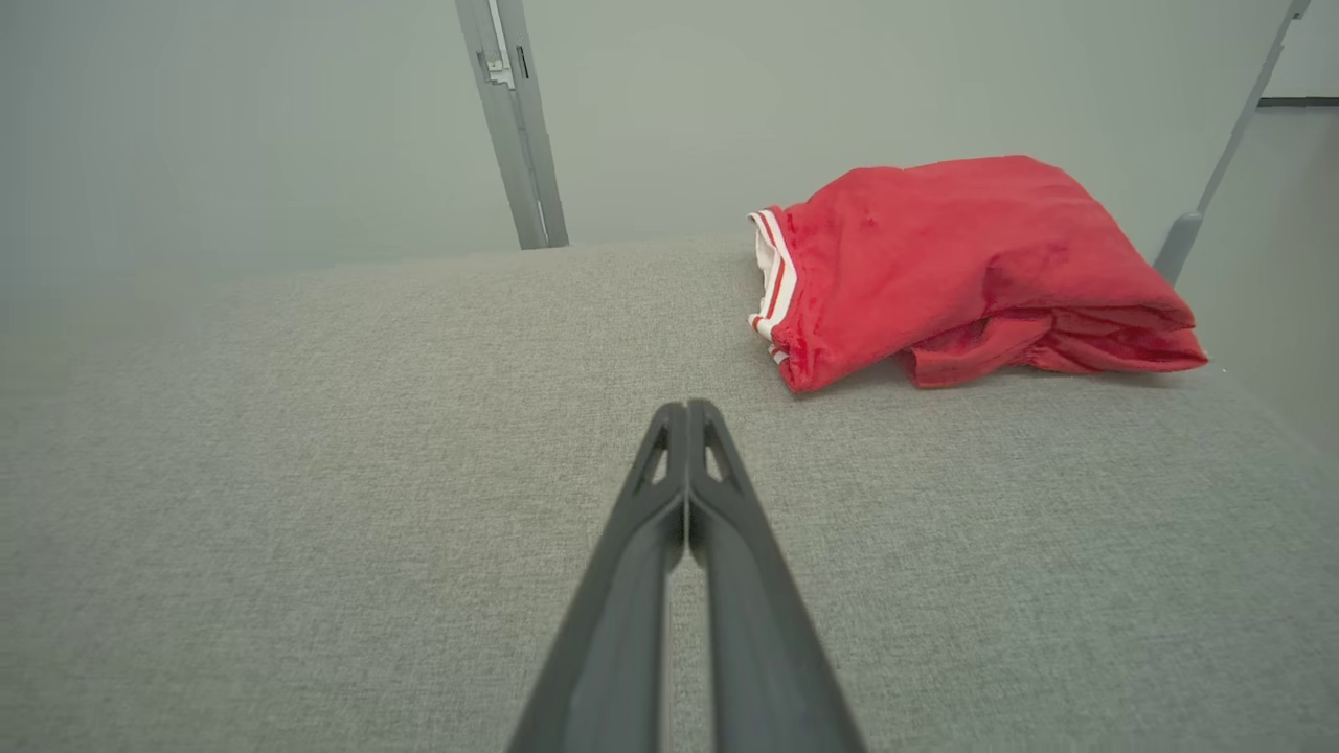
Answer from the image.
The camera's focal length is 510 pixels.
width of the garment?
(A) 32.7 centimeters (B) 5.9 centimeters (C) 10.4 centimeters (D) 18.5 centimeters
D
